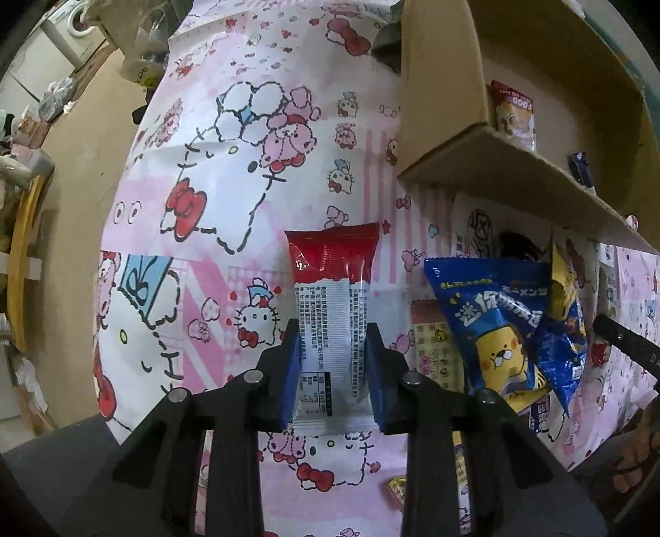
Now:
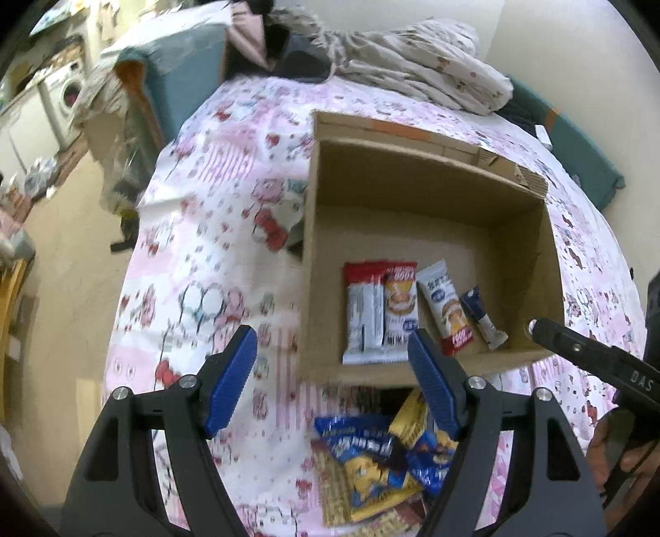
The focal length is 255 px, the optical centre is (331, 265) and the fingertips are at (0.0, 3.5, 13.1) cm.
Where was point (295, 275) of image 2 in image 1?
[388, 78]
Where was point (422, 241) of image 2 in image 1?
[532, 84]
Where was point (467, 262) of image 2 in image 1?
[572, 126]
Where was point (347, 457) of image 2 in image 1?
[485, 327]
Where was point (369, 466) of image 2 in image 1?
[515, 347]
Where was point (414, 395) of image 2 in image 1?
[558, 245]
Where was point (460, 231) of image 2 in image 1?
[563, 96]
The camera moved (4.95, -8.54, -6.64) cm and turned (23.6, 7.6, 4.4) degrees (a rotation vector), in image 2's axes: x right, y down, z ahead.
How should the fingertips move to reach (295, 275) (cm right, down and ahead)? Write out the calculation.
Same point in image 1: (388, 78)
Lens distortion: too large to triangulate
Estimated depth ≈ 28.1 cm
Right of the camera = (x − centre x) × depth / focal length = (295 − 331) × 28.1 / 255 = -4.0 cm
Down from the camera = (y − centre y) × depth / focal length = (275 − 265) × 28.1 / 255 = 1.1 cm
Offset = (right, down, depth) − fingertips = (-4.0, 1.1, 28.1) − (0.0, 3.5, 13.1) = (-4.0, -2.4, 15.0) cm
Would the fingertips close on that exact spot? no
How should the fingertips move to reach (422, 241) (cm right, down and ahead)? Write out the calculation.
Same point in image 1: (532, 84)
Lens distortion: too large to triangulate
Estimated depth ≈ 28.9 cm
Right of the camera ≈ 10.8 cm
Down from the camera ≈ -2.8 cm
Offset = (right, down, depth) − fingertips = (10.8, -2.8, 28.9) − (0.0, 3.5, 13.1) = (10.8, -6.3, 15.8) cm
Would the fingertips close on that exact spot? no
